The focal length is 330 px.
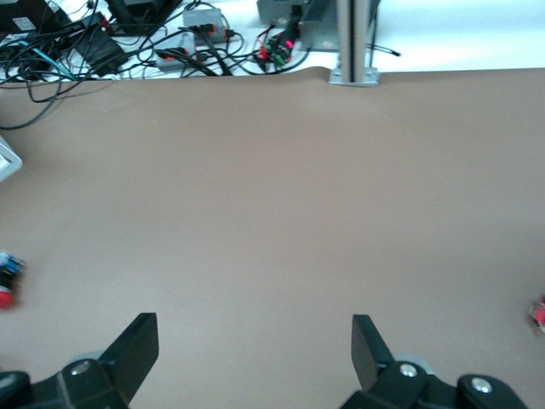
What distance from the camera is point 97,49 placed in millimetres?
783

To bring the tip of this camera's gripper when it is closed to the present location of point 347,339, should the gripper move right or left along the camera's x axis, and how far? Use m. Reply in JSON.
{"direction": "right", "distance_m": 0.088}

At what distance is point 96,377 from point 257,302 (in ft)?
0.998

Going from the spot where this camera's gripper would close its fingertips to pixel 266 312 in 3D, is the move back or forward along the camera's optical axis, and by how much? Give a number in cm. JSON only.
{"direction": "forward", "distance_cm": 22.5}

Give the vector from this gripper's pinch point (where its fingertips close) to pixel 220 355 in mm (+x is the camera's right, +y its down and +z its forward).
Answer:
(-52, 105, 209)

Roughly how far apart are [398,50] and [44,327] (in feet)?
2.347

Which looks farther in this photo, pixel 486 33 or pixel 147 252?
pixel 486 33

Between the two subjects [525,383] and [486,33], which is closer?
[525,383]

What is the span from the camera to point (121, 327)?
0.415 meters

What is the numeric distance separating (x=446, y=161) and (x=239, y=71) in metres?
0.422

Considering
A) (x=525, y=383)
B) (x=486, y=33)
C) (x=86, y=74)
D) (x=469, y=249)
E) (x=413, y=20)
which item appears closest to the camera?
(x=525, y=383)

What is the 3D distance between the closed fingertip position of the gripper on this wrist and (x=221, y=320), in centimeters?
24.7

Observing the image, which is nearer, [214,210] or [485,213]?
[485,213]

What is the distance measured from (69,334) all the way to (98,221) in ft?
0.558

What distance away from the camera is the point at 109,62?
75.2cm

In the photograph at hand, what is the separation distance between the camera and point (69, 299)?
451mm

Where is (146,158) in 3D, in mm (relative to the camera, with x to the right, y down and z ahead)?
(-224, -87, 571)

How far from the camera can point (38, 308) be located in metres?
0.454

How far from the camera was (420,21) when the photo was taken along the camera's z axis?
2.074 feet

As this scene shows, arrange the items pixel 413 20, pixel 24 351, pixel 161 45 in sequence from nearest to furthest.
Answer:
1. pixel 24 351
2. pixel 413 20
3. pixel 161 45

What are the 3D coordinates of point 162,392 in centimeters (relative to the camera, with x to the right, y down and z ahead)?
(-12.6, 20.5, 36.5)

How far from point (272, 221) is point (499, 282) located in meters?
0.274

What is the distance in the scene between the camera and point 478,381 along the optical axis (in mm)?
97

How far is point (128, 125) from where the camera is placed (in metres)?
0.630

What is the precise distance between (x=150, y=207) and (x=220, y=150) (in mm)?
145

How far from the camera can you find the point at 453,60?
0.558 m

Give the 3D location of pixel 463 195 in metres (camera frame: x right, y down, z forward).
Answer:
(0.240, -0.016, 0.417)
